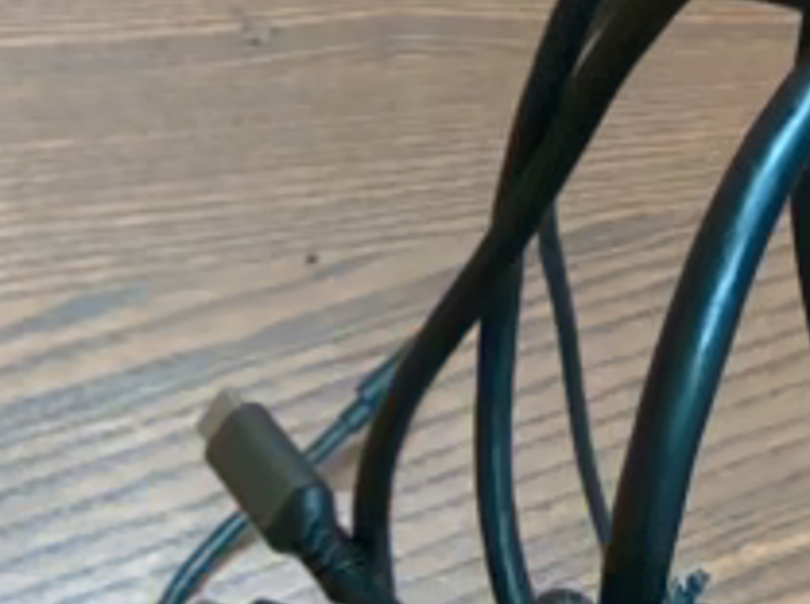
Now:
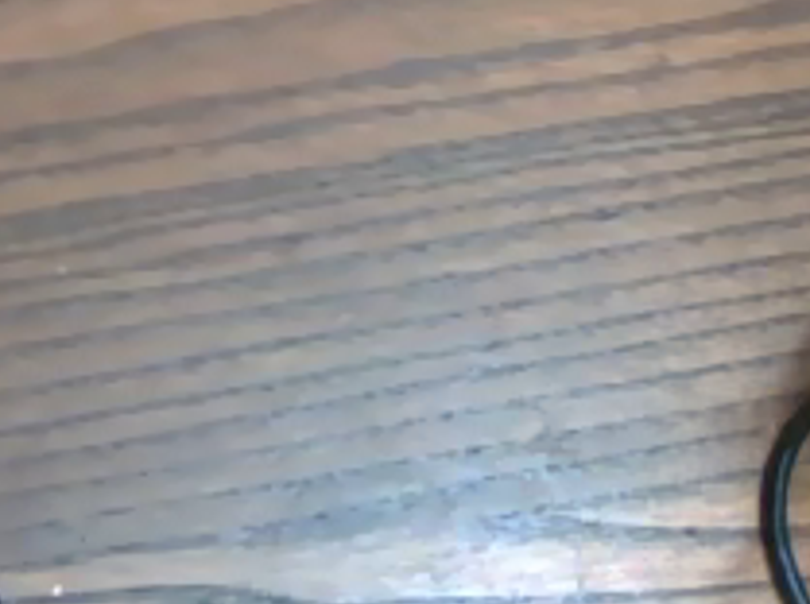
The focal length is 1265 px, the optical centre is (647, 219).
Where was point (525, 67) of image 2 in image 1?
out of view
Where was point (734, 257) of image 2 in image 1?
[17, 552]
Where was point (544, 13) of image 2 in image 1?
out of view
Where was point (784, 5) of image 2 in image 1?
[80, 304]
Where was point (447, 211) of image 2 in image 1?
out of view
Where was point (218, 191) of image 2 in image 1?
out of view
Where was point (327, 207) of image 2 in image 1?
out of view
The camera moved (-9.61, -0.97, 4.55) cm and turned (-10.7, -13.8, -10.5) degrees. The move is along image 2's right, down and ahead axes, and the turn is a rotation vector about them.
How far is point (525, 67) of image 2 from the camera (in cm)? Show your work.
Match in image 1: out of view, so can't triangulate
Depth by eye ≈ 28.0 cm
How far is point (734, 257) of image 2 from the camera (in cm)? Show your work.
Match in image 1: (17, 552)
Lens distortion: small
With the camera's turn undone = (17, 552) rotated by (10.7, 13.8, 10.5) degrees = (348, 211)
Disparity in x = 348 − 734 = -386 px
Pixels from centre = 348 − 647 = -299 px
Depth = (focal length × move right − pixels from centre × move ahead) ÷ disparity = (1265 × (-9.61) − (-299) × 4.55) ÷ (-386) = (-12156.65 − (-1360.45)) ÷ (-386) = -10796.2 ÷ (-386) = 28.0 cm
